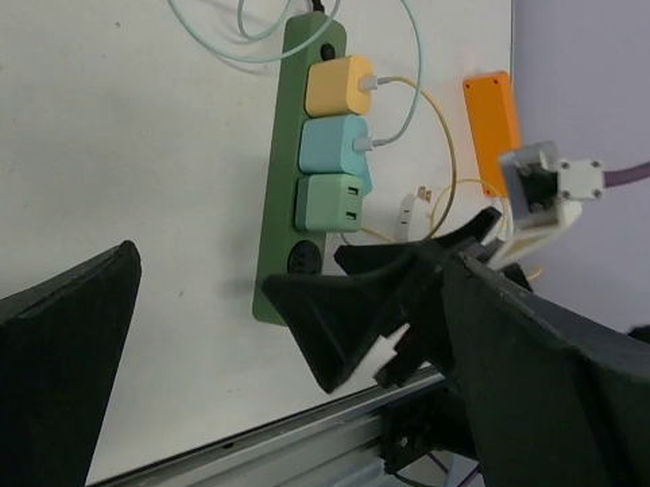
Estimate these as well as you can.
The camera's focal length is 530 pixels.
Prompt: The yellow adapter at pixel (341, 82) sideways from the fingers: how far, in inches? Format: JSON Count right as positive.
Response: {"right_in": 1.0}

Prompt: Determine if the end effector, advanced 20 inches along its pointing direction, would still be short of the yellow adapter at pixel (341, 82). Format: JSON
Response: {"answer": false}

